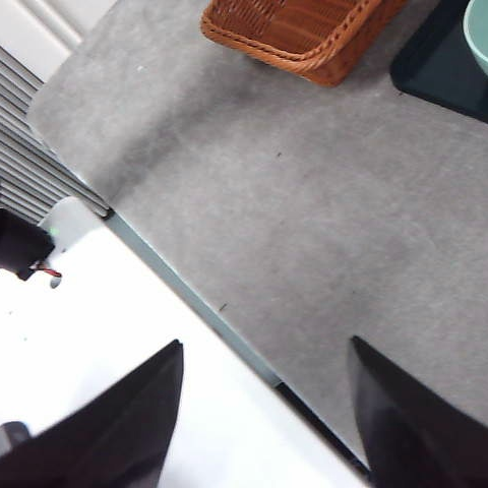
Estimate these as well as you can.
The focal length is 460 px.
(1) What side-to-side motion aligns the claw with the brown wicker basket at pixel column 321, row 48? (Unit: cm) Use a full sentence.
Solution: The left-right offset of the brown wicker basket at pixel column 321, row 48 with respect to the end effector is 4.9 cm right.
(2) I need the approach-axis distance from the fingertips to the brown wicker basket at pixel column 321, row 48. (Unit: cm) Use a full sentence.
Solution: Ignoring sideways offset, the brown wicker basket at pixel column 321, row 48 is ahead of the fingertips along the approach axis by 31.3 cm.
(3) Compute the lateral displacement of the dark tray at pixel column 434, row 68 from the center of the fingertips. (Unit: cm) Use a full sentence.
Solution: Measured sideways from the fingers, the position of the dark tray at pixel column 434, row 68 is 14.8 cm right.
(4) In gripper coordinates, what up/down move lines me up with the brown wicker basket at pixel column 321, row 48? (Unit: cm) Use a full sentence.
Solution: The up/down offset of the brown wicker basket at pixel column 321, row 48 from the tool axis, in the end effector's frame, is 8.5 cm up.
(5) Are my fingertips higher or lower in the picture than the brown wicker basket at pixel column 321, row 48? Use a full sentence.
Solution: The fingertips are lower in the picture.
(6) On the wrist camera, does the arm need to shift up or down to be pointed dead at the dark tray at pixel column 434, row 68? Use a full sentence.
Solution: For pointing at the dark tray at pixel column 434, row 68, the required shift in the wrist image is up.
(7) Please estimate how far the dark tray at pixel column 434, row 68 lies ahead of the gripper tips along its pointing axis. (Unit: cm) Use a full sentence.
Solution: Counting only the direction the gripper points, the dark tray at pixel column 434, row 68 is ahead of the jaw tips by 32.3 cm.
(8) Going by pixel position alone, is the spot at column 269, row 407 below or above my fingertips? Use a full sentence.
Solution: In the photo, the spot at column 269, row 407 is below the fingertips.
